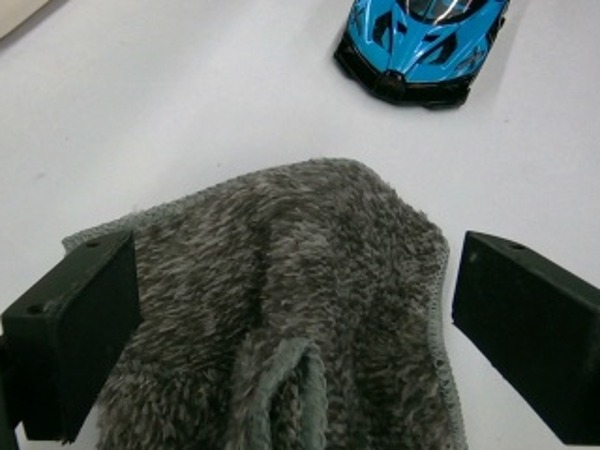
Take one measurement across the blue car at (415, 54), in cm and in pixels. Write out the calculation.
Real size ~ 6.9 cm
Opposite edges: (334, 54), (486, 54)
Size in pixels = 486 - 334 = 152 px
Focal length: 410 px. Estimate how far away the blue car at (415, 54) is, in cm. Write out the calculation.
Distance = focal length * real size / size in pixels = 410 * 6.9 / 152 = 18.6 cm
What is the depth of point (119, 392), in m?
0.118
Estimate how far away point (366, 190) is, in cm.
13.3
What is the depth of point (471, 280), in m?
0.092
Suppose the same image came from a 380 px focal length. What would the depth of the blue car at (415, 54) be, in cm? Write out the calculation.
Distance = focal length * real size / size in pixels = 380 * 6.9 / 152 = 17.2 cm
